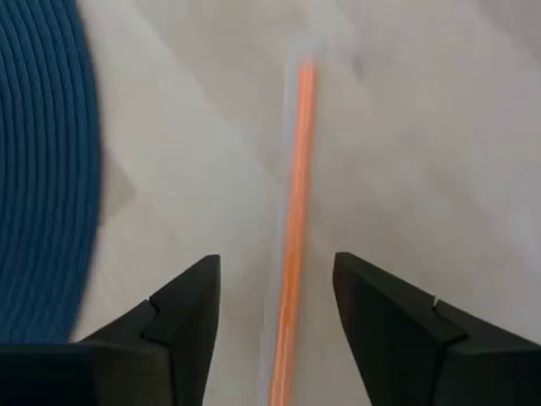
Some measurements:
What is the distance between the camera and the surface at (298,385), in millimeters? 134
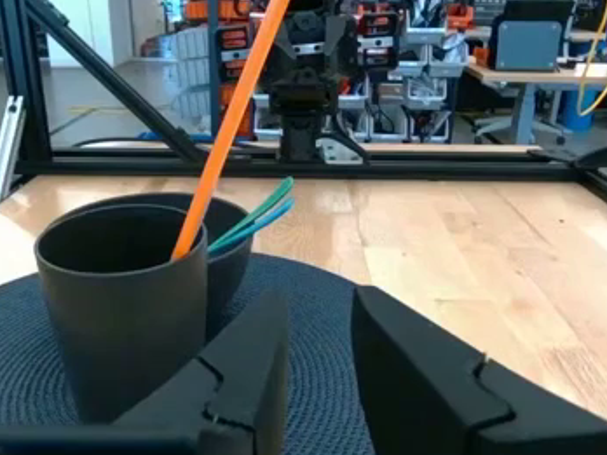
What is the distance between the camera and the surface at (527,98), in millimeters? 2487
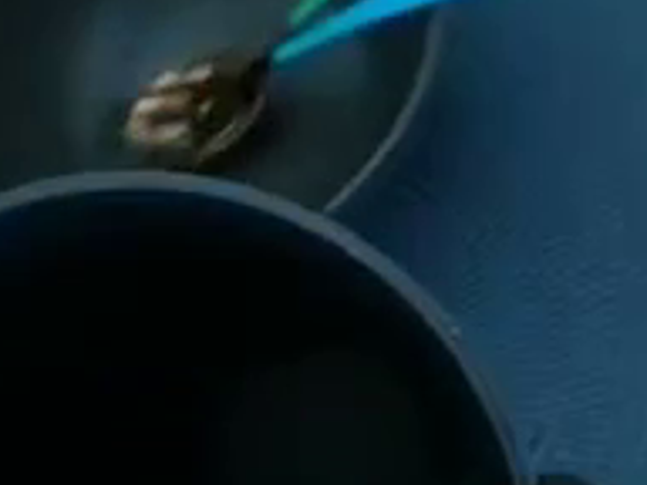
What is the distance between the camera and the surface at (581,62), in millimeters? 349
